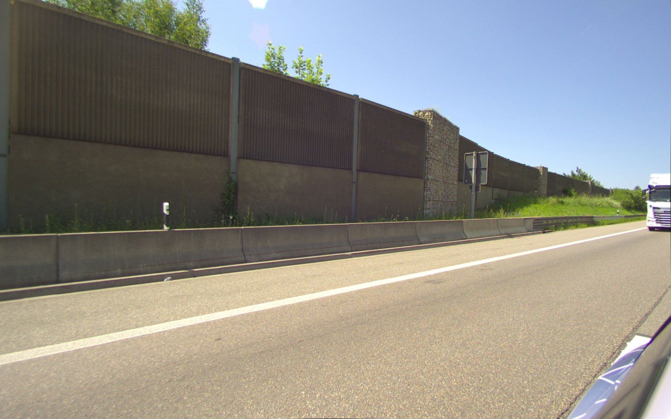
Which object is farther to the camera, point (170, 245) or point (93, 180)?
point (93, 180)

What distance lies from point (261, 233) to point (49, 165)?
4.76 metres

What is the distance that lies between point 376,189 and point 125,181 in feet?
29.7

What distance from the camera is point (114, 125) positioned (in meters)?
8.28

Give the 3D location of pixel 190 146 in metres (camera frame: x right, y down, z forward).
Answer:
(-3.82, -1.56, 9.44)

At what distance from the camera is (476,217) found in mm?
16739

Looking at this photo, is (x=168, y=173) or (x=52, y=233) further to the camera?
(x=168, y=173)

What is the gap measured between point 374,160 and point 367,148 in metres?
0.63

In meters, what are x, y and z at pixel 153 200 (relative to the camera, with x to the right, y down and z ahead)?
(-4.47, -0.13, 8.73)

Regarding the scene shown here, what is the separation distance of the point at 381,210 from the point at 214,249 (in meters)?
8.28

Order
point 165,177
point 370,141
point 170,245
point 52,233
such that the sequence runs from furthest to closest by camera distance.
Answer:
point 370,141 > point 165,177 > point 170,245 > point 52,233

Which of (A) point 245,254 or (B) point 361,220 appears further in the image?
(B) point 361,220

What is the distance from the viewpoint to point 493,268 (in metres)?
8.34

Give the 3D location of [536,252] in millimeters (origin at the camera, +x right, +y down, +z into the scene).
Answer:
(6669, 1461, 11242)

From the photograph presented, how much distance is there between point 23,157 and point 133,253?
314 cm

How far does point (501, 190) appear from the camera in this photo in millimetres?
30507

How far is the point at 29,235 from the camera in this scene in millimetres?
5905

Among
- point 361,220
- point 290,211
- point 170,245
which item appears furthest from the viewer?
point 361,220

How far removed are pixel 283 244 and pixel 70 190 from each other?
4.94m

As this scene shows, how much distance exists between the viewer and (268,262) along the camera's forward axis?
8.43 metres

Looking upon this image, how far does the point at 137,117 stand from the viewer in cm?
862

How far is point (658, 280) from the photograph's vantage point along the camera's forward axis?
702cm

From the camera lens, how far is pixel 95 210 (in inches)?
317
